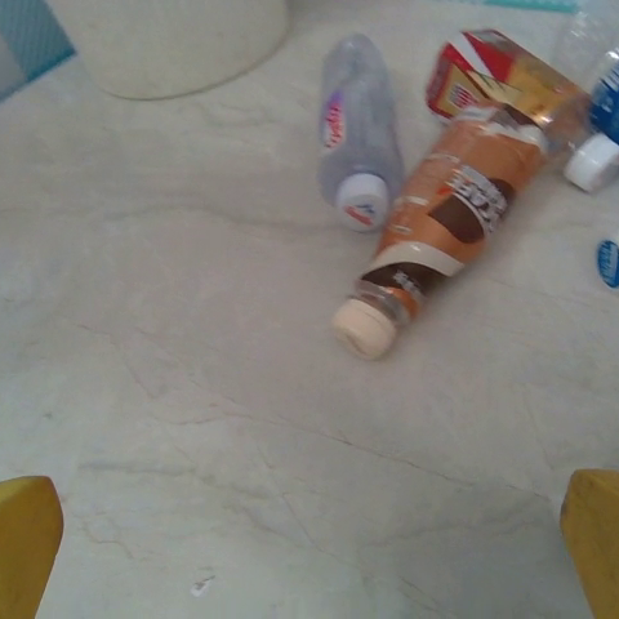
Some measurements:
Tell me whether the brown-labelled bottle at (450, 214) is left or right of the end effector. right
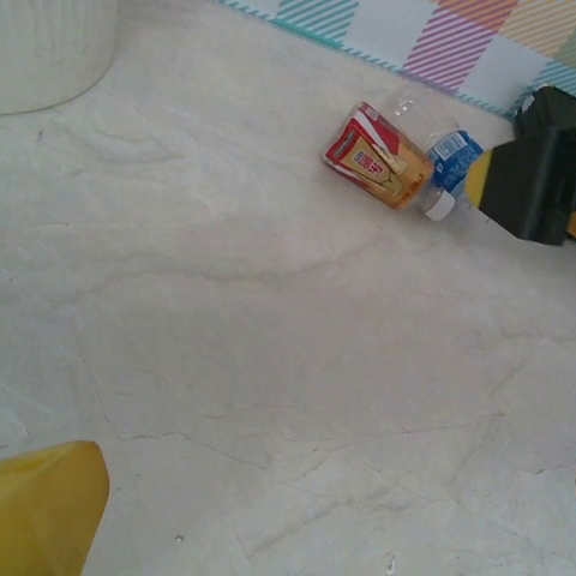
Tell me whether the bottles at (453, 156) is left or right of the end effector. right
